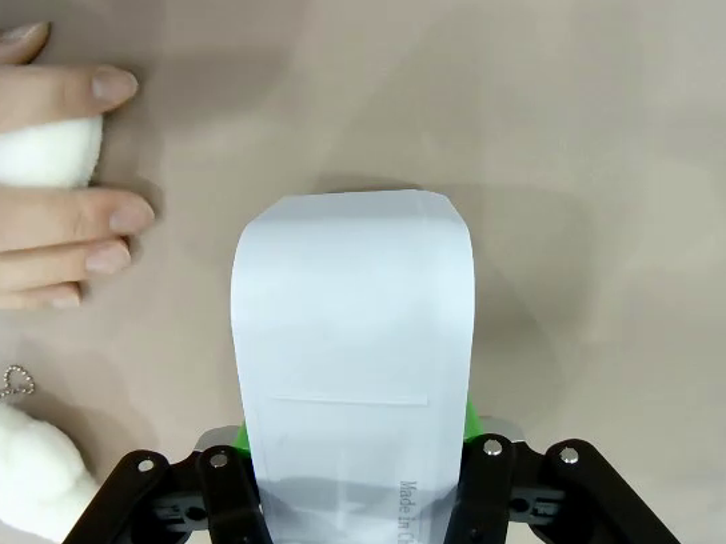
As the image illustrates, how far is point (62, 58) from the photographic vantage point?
0.469ft

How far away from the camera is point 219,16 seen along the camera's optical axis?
137 mm

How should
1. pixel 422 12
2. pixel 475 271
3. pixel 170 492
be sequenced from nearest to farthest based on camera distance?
pixel 170 492
pixel 422 12
pixel 475 271

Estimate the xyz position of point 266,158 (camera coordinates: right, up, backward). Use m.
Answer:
(-0.031, 0.036, -0.150)

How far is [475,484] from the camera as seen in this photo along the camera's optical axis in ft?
0.29

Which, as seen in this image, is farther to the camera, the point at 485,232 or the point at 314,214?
the point at 485,232

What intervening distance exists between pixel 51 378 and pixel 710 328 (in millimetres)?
282

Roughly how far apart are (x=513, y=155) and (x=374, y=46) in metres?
0.06

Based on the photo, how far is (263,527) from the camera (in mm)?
78

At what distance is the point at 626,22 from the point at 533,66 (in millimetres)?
38

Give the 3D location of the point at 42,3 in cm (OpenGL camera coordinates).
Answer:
(-12.4, 10.3, -13.6)

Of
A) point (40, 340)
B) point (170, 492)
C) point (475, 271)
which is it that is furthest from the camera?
point (40, 340)

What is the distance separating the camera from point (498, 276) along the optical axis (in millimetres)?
155

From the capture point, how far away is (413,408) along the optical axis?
92 mm

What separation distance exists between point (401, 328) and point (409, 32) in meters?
0.10

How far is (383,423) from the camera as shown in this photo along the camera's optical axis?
0.304 ft

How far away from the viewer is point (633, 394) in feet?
0.54

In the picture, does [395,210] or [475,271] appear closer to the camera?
[395,210]

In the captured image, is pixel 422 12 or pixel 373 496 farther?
pixel 422 12

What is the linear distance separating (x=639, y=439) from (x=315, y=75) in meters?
0.19

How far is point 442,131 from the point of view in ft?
0.47

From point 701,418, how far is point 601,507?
13.4 centimetres

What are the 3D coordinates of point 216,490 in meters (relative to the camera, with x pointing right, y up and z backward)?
(-0.030, -0.044, -0.088)
